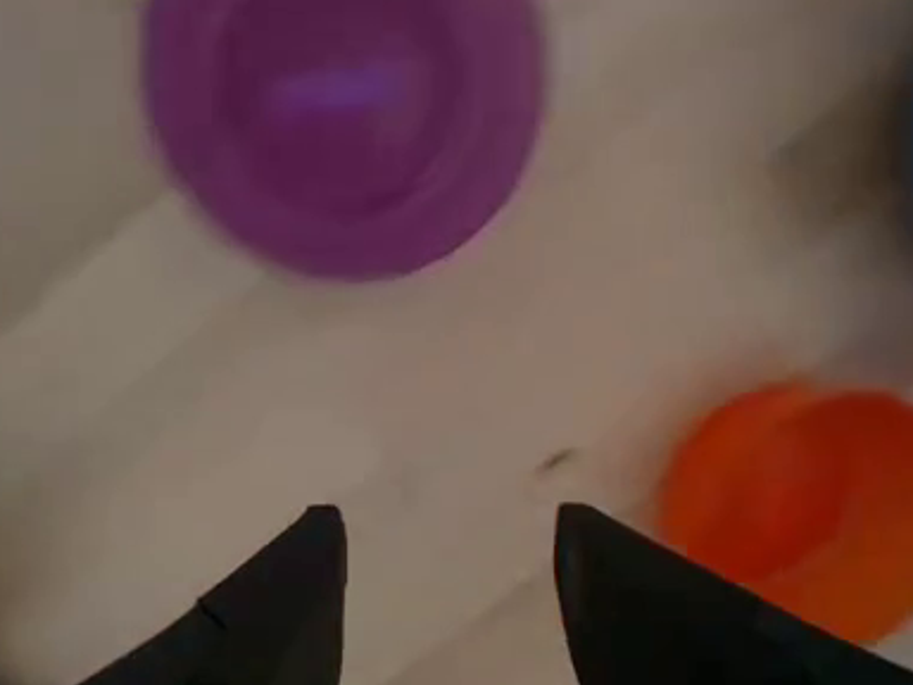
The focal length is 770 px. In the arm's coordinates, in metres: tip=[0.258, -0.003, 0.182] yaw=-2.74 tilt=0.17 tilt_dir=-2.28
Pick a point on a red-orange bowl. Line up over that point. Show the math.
Red-orange bowl: at (811, 510)
Going straight down, the gripper lands at: (339, 326)
Offset right in the image ≈ 0.208 m
Offset up in the image ≈ -0.087 m
Image right, in the arm's axes = (cos(yaw), sin(yaw)) = (cos(-2.74), sin(-2.74)) = (-0.920, -0.391)
Image up, in the arm's axes = (-sin(yaw), cos(yaw)) = (0.391, -0.920)
Move = offset right × image right + offset up × image up = 0.208 × (-0.920, -0.391) + (-0.087) × (0.391, -0.920) = (-0.225, -0.001) m
Goal = tip + move = (0.258, -0.003) + (-0.225, -0.001) = (0.033, -0.004) m
Length of the move = √((-0.225)² + (-0.001)²) = 0.225 m
Lined up to begin with (within 0.02 m)? 0.225 ≥ 0.02, so no
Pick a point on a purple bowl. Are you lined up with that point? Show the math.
Purple bowl: at (341, 103)
Going straight down, the gripper lands at: (339, 326)
Offset right in the image ≈ 0.002 m
Offset up in the image ≈ 0.079 m
Image right, in the arm's axes = (cos(yaw), sin(yaw)) = (cos(-2.74), sin(-2.74)) = (-0.920, -0.391)
Image up, in the arm's axes = (-sin(yaw), cos(yaw)) = (0.391, -0.920)
Move = offset right × image right + offset up × image up = 0.002 × (-0.920, -0.391) + 0.079 × (0.391, -0.920) = (0.029, -0.073) m
Goal = tip + move = (0.258, -0.003) + (0.029, -0.073) = (0.287, -0.076) m
Length of the move = √(0.029² + (-0.073)²) = 0.079 m
Lined up (within 0.02 m)? 0.079 ≥ 0.02, so no
